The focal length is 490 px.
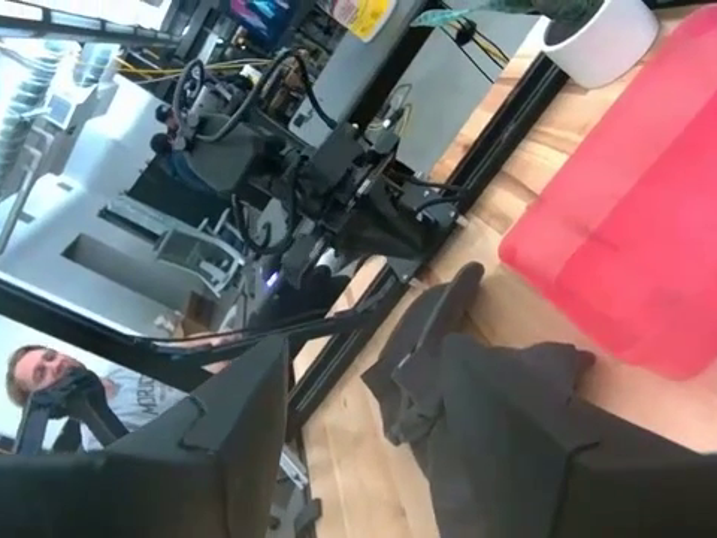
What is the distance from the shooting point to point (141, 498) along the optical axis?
0.121ft

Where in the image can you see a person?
(32,368)

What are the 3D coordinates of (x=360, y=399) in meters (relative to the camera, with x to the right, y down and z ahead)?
(0.002, 0.183, 0.677)

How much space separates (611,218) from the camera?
46.7cm

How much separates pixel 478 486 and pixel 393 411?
0.400m

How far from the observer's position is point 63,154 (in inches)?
179.00

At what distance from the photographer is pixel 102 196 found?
4720 millimetres

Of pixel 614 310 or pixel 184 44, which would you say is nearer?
pixel 614 310

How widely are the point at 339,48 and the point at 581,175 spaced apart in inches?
40.64

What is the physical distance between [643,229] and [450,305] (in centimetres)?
17.7

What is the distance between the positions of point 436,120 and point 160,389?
2.326 meters

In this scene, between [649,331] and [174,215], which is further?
[174,215]

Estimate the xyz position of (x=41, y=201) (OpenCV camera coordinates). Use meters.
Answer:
(-3.159, -0.678, 4.565)

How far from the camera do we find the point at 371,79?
3.044 ft

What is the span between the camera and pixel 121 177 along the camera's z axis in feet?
15.551

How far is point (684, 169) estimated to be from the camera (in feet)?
1.407

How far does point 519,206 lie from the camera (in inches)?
23.33

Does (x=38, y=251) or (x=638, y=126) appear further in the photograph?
(x=38, y=251)
